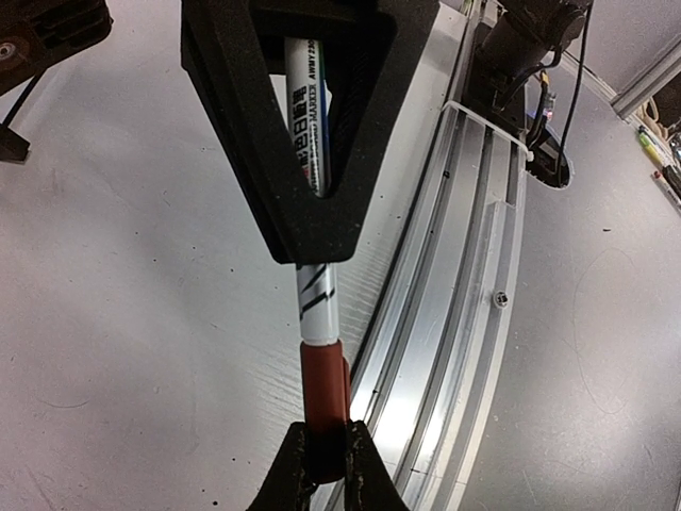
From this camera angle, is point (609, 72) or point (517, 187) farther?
point (609, 72)

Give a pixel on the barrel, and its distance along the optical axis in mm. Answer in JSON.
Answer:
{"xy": [316, 293], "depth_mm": 86}

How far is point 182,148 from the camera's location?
22.7 cm

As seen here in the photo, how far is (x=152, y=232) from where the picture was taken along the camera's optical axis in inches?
7.89

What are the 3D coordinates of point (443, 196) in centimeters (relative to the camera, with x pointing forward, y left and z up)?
(25.4, -8.2, 3.8)

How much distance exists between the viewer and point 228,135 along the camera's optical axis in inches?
3.09

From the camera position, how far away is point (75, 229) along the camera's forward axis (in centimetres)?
18.7

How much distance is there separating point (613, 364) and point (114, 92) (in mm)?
469

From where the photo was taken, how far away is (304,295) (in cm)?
8.7

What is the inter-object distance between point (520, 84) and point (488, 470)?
0.350 m

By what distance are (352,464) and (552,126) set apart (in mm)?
415

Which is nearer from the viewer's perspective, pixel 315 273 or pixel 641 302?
pixel 315 273

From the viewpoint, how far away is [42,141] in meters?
0.200

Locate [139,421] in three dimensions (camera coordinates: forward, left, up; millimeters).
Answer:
(159, 101, -91)

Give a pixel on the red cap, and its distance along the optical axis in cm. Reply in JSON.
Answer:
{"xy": [321, 384], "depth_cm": 8.8}

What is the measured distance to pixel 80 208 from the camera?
19.2 centimetres

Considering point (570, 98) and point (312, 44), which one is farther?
point (570, 98)

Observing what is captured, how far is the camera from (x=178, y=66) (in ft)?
0.839

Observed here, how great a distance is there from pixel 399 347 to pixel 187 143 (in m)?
0.192
